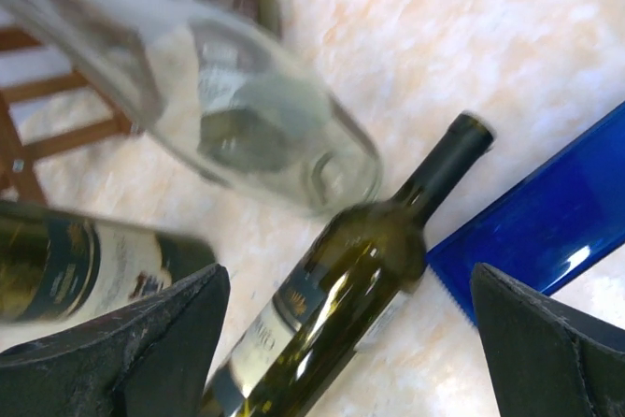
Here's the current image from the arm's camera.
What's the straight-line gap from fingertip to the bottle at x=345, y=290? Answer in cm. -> 10.0
